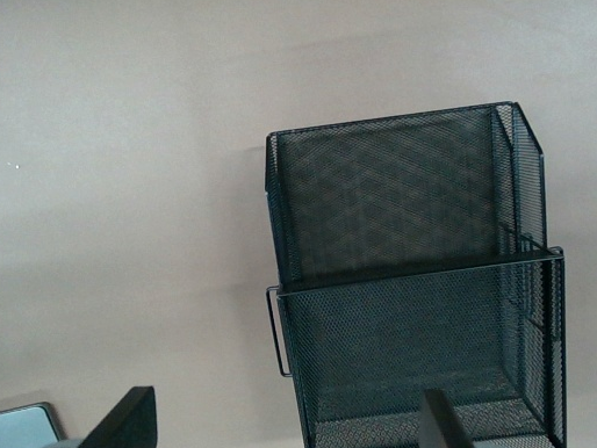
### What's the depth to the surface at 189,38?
19.4 in

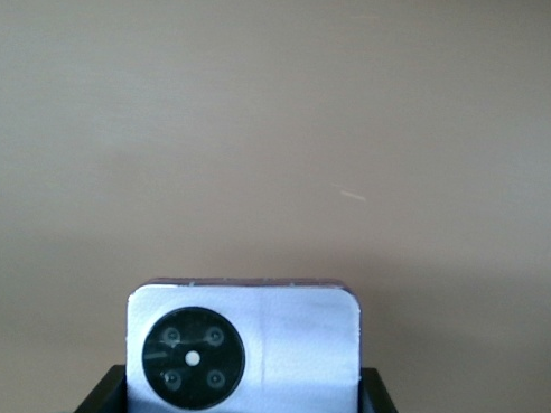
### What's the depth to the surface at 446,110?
13.2 in

